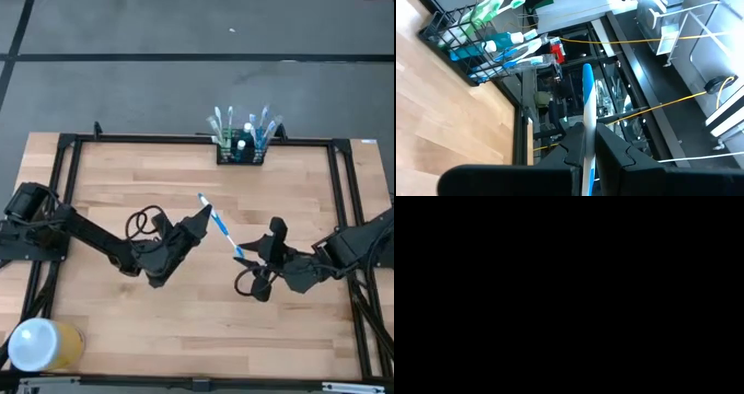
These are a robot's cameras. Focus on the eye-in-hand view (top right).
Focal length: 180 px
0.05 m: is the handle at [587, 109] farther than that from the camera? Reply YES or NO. YES
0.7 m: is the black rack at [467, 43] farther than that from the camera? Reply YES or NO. NO
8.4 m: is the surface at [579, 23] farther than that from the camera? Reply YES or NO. NO
